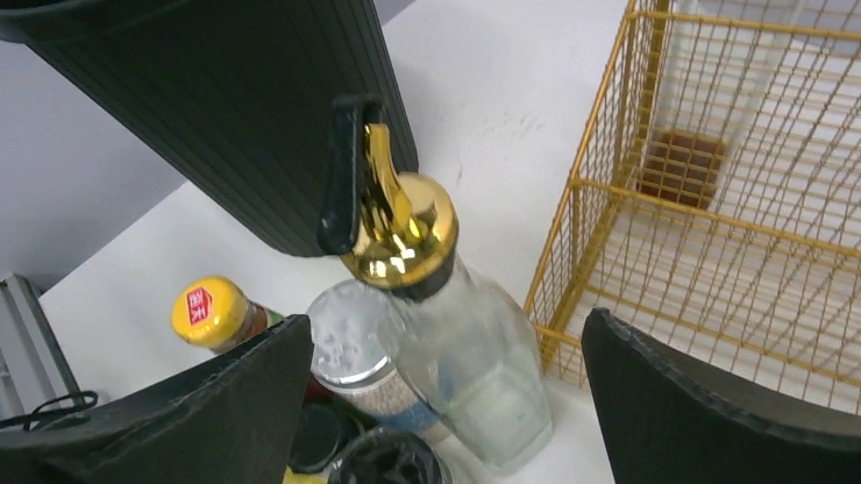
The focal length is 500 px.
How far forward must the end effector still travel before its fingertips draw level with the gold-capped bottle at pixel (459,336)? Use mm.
11 mm.
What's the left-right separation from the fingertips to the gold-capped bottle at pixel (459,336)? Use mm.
Right 4 mm.
